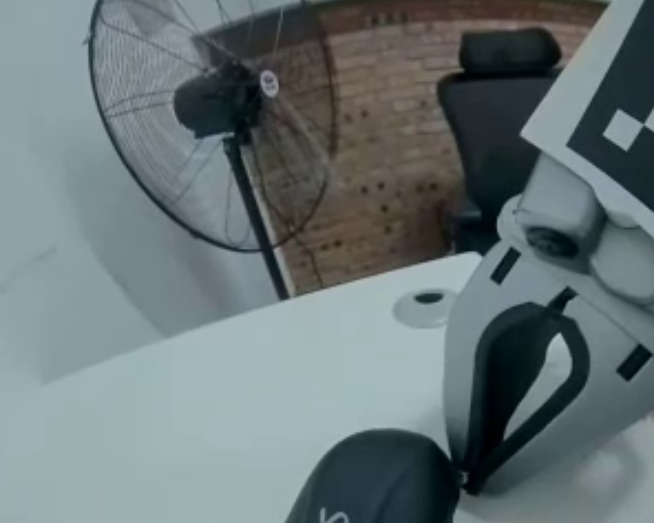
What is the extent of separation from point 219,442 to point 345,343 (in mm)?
136

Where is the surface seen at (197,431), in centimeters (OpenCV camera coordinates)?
(-10.6, 12.9, 23.3)

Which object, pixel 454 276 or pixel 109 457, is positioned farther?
pixel 454 276

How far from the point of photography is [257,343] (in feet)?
1.07

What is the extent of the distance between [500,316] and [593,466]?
0.11 meters

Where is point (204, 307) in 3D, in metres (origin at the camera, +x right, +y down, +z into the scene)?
(-0.399, 0.136, 1.064)

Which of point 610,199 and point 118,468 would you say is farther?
point 118,468

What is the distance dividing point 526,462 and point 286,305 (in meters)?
0.31

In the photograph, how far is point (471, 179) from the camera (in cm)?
123.2

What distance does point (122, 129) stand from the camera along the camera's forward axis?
55.7cm

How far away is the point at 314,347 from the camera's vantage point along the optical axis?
0.29 metres

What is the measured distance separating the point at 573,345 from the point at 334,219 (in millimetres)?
1817

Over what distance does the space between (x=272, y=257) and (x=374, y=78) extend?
3.701ft

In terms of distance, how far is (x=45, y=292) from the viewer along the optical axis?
46.3 cm

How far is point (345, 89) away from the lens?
5.466ft

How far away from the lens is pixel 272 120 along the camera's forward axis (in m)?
0.94

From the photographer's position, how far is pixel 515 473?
105 millimetres

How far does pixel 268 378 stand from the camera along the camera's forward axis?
271mm

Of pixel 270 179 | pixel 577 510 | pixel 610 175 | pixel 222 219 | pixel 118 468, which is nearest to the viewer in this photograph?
pixel 610 175

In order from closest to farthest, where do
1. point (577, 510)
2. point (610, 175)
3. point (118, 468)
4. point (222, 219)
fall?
point (610, 175) → point (577, 510) → point (118, 468) → point (222, 219)

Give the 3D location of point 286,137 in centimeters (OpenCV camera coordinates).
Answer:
(-11.8, -36.4, 101.6)

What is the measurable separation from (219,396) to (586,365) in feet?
0.87

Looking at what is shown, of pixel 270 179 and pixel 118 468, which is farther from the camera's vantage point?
pixel 270 179
